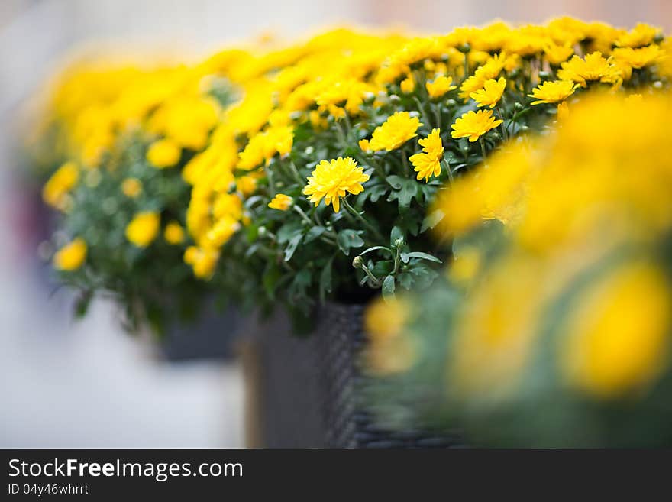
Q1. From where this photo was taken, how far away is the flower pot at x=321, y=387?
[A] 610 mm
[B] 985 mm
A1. [B]

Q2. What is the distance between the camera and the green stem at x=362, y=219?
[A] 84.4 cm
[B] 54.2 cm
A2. [A]

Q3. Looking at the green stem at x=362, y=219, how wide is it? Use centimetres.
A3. 0.3 cm

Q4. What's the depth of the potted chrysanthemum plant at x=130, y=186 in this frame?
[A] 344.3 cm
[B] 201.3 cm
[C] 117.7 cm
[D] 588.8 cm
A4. [C]

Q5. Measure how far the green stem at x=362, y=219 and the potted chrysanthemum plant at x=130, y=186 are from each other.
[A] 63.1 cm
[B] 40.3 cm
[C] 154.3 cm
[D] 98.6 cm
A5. [B]

